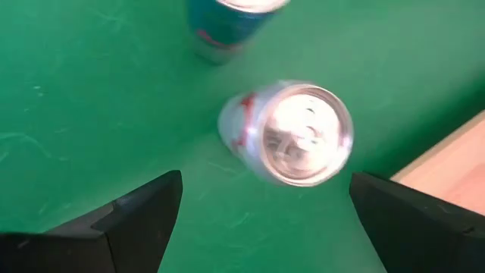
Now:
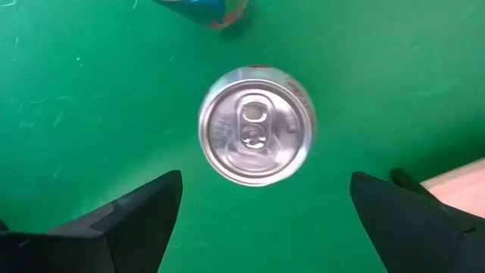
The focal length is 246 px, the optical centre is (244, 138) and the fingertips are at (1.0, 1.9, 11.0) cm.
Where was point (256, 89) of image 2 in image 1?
[304, 95]
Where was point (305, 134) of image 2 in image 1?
[346, 134]
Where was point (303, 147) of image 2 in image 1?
[345, 146]
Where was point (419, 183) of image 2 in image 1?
[389, 179]
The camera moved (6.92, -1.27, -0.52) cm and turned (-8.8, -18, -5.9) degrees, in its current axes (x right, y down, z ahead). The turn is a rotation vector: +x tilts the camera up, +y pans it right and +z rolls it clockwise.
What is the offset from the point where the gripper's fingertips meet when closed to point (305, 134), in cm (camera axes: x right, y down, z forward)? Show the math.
In image 1: (346, 134)
Lens distortion: small
Corrected for the turn = (346, 134) rotated by (8.8, 18, 5.9) degrees = (458, 108)
Parallax in x = 458 - 305 = 153 px
Pixels from centre = 458 - 244 = 214 px
Depth = (focal length * move right - pixels from centre * move ahead) / parallax = (246 * 6.92 - 214 * (-0.52)) / 153 = (1702.32 - (-111.28)) / 153 = 1813.6 / 153 = 11.9 cm
Right of the camera = (x - centre x) * depth / focal length = (305 - 244) * 11.9 / 246 = 3.0 cm
Down from the camera = (y - centre y) * depth / focal length = (134 - 138) * 11.9 / 246 = -0.2 cm
Offset = (right, down, depth) - fingertips = (3.0, -0.2, 11.9) - (1.0, 1.9, 11.0) = (2.0, -2.1, 0.9) cm
Is that point where the fingertips would close? no
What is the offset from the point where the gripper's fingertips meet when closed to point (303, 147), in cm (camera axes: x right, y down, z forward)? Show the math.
In image 1: (345, 146)
Lens distortion: small
Corrected for the turn = (345, 146) rotated by (8.8, 18, 5.9) degrees = (454, 123)
Parallax in x = 454 - 303 = 151 px
Pixels from centre = 454 - 244 = 210 px
Depth = (focal length * move right - pixels from centre * move ahead) / parallax = (246 * 6.92 - 210 * (-0.52)) / 151 = (1702.32 - (-109.2)) / 151 = 1811.52 / 151 = 12.0 cm
Right of the camera = (x - centre x) * depth / focal length = (303 - 244) * 12.0 / 246 = 2.9 cm
Down from the camera = (y - centre y) * depth / focal length = (147 - 138) * 12.0 / 246 = 0.4 cm
Offset = (right, down, depth) - fingertips = (2.9, 0.4, 12.0) - (1.0, 1.9, 11.0) = (1.9, -1.5, 1.0) cm
Is that point where the fingertips would close? maybe
